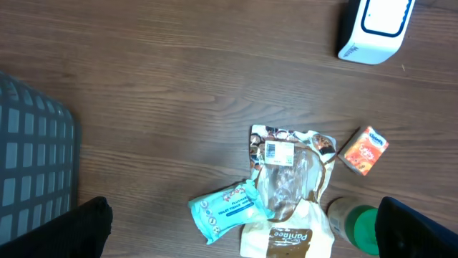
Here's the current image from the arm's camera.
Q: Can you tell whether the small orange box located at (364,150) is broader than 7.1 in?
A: nope
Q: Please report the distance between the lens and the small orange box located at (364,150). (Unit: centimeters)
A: 40.1 cm
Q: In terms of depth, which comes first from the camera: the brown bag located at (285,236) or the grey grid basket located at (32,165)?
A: the grey grid basket
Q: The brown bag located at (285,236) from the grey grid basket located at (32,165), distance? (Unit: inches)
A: 14.5 in
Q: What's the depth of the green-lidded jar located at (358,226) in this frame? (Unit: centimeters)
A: 33.2 cm
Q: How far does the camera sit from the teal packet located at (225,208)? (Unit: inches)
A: 14.7 in
